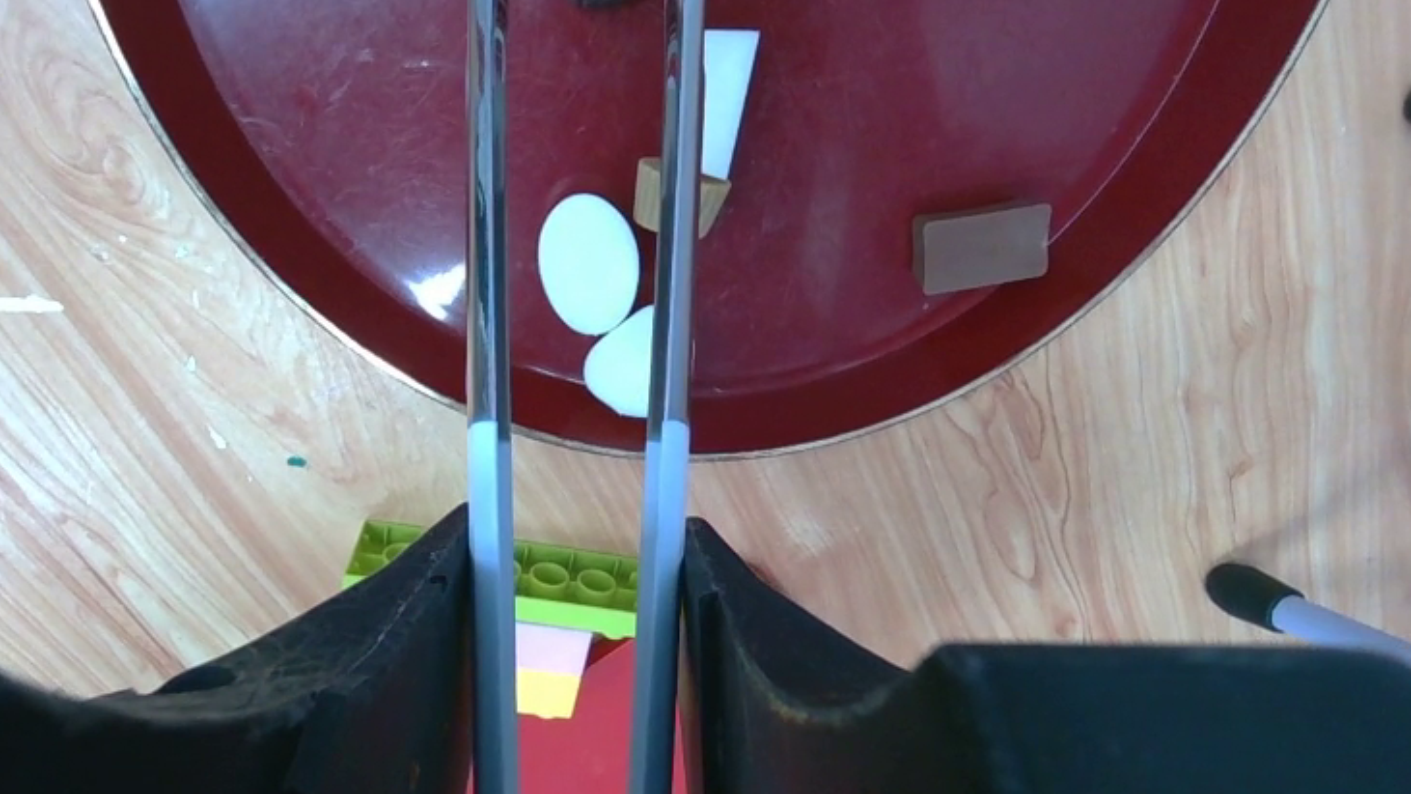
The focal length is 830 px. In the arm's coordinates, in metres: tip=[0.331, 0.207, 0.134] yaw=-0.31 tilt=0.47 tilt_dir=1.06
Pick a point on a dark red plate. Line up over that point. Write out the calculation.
Dark red plate: pixel (304, 82)
Spot straight below the gripper: (562, 336)
Error right in the picture ≈ -0.065 m
Error up in the picture ≈ 0.073 m
Picture right, in the arm's axes = (cos(yaw), sin(yaw)) = (cos(-0.31), sin(-0.31)) = (0.952, -0.305)
Picture up, in the arm's axes = (-sin(yaw), cos(yaw)) = (0.305, 0.952)
Move = error right × picture right + error up × picture up = -0.065 × (0.952, -0.305) + 0.073 × (0.305, 0.952) = (-0.040, 0.089) m
Goal = tip + move = (0.331, 0.207) + (-0.040, 0.089) = (0.291, 0.296) m
Length of the move = √((-0.040)² + 0.089²) = 0.098 m
Lined up before moving (within 0.02 m)? 0.098 ≥ 0.02, so no
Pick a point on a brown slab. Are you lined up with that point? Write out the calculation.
Brown slab: pixel (981, 248)
Spot straight below the gripper: (562, 336)
Error right in the picture ≈ 0.119 m
Error up in the picture ≈ 0.025 m
Picture right, in the arm's axes = (cos(yaw), sin(yaw)) = (cos(-0.31), sin(-0.31)) = (0.952, -0.305)
Picture up, in the arm's axes = (-sin(yaw), cos(yaw)) = (0.305, 0.952)
Move = error right × picture right + error up × picture up = 0.119 × (0.952, -0.305) + 0.025 × (0.305, 0.952) = (0.121, -0.012) m
Goal = tip + move = (0.331, 0.207) + (0.121, -0.012) = (0.452, 0.195) m
Length of the move = √(0.121² + (-0.012)²) = 0.122 m
Lined up (within 0.02 m)? 0.122 ≥ 0.02, so no
